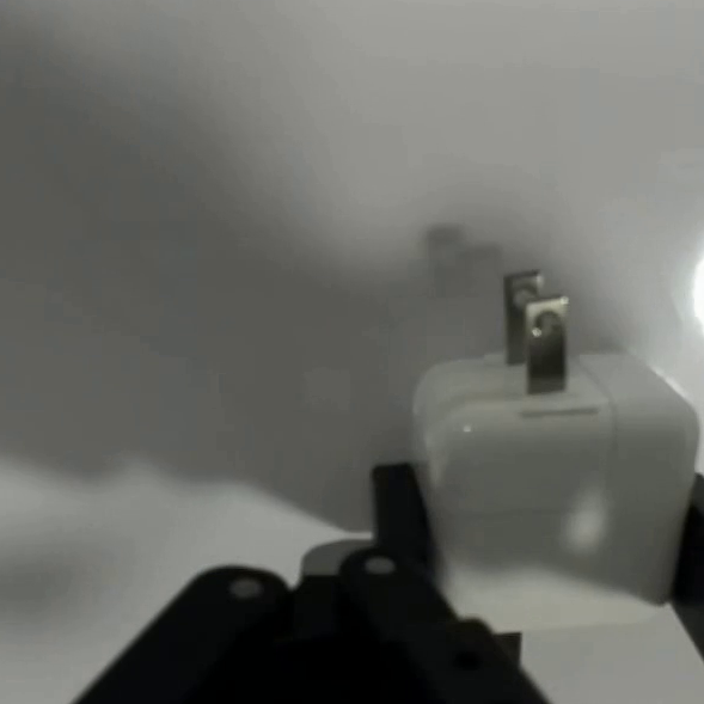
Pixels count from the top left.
### how wide is the white wall charger, more than 3.1 centimetres? (yes/no)
Yes

### Depth to the white wall charger, please.
Around 14.1 centimetres

